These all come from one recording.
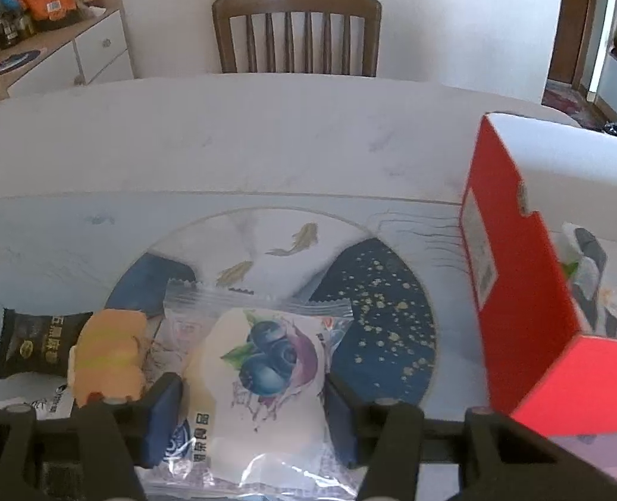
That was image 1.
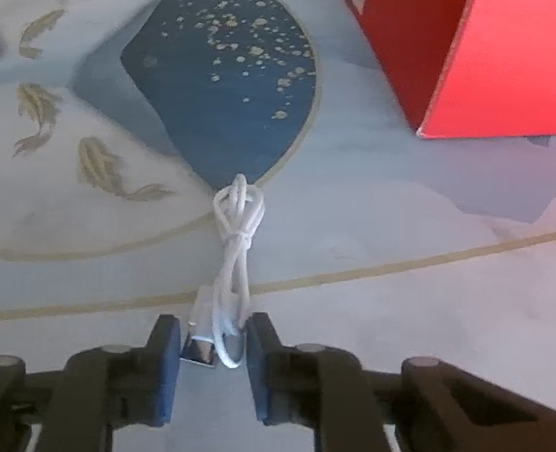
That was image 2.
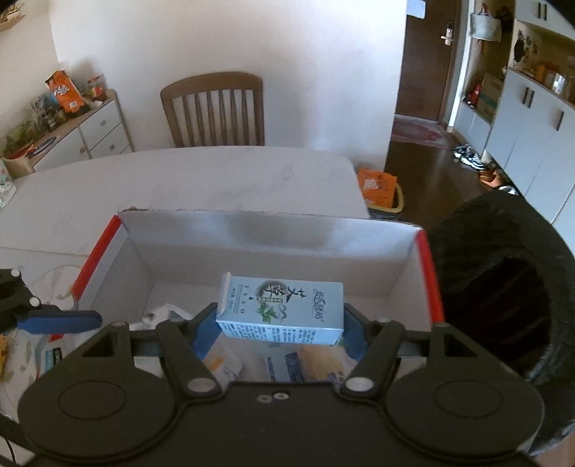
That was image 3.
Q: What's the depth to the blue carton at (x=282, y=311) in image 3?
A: Close to 5.0 in.
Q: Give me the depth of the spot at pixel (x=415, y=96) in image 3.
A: Roughly 87.5 in.
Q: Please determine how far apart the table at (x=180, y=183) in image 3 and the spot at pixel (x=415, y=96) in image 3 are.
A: It comes to 109.8 in.
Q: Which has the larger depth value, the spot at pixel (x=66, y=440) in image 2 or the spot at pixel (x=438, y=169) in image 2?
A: The spot at pixel (x=438, y=169) in image 2 is further away.
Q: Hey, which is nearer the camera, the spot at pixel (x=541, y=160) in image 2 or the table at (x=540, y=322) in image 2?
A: The table at (x=540, y=322) in image 2 is in front.
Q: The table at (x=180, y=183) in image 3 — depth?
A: 17.0 in or so.
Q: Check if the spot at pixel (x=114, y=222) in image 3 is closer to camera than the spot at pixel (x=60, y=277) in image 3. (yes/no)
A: Yes
